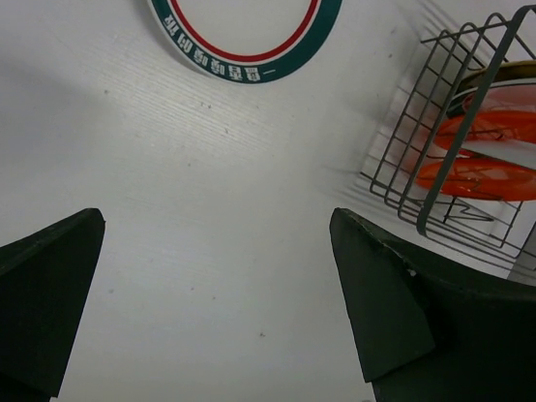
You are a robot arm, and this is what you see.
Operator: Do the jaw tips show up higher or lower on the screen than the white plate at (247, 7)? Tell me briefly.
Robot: In the shot, the jaw tips appear lower than the white plate at (247, 7).
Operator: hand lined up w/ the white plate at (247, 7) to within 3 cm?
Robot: nope
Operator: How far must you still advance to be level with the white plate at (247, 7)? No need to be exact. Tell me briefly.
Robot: To be level with the white plate at (247, 7), the gripper must still advance 25 cm.
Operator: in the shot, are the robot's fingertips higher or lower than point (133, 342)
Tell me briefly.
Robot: In the shot, the robot's fingertips appear higher than point (133, 342).
